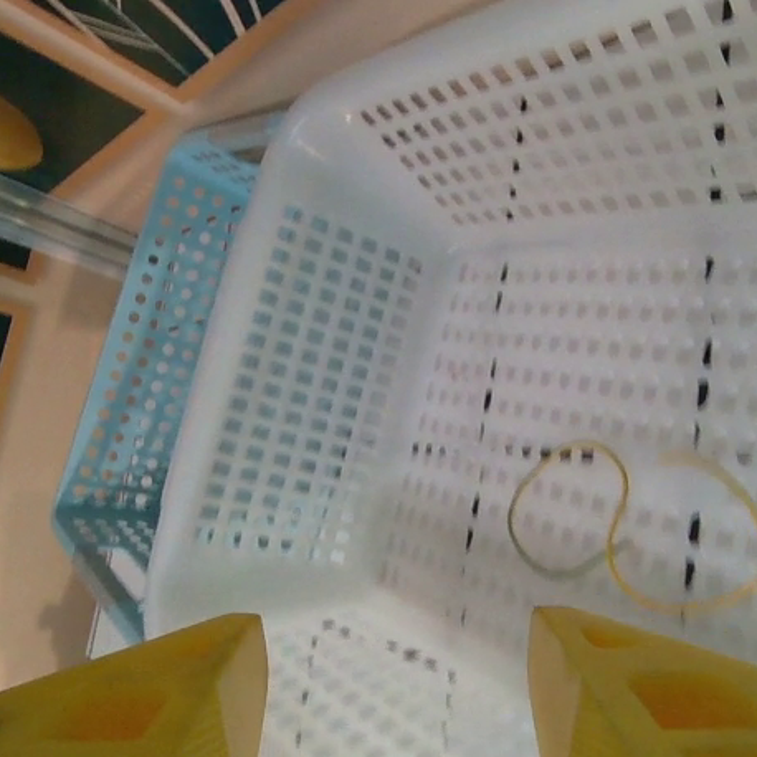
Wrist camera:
For someone standing in front of the camera and facing it, is the light blue basket located at (106, 511) to their left or right?
Answer: right
If the image were cropped to keep only x < width / 2, would the light blue basket located at (106, 511) be cut out?
Answer: no
